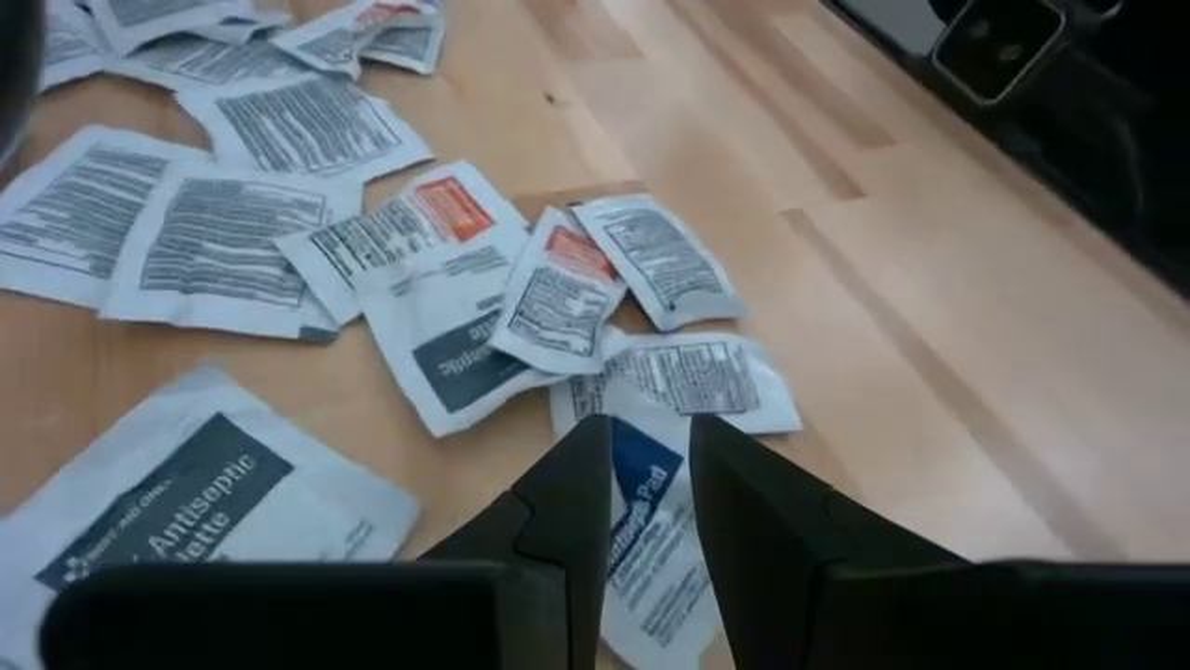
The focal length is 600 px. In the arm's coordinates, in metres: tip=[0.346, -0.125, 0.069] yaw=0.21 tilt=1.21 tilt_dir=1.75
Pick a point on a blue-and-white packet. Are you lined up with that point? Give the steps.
Blue-and-white packet: at (633, 522)
Spot straight below the gripper: (638, 513)
Error right in the image ≈ 0.000 m
Error up in the image ≈ -0.002 m
Image right, in the arm's axes = (cos(yaw), sin(yaw)) = (cos(0.21), sin(0.21)) = (0.978, 0.208)
Image up, in the arm's axes = (-sin(yaw), cos(yaw)) = (-0.208, 0.978)
Move = error right * image right + error up * image up = 0.000 * (0.978, 0.208) + (-0.002) * (-0.208, 0.978) = (0.000, -0.002) m
New position = tip + move = (0.346, -0.125) + (0.000, -0.002) = (0.346, -0.127) m
Distance to move = sqrt(0.000^2 + (-0.002)^2) = 0.002 m
Lined up (within 0.02 m)? 0.002 < 0.02, so yes
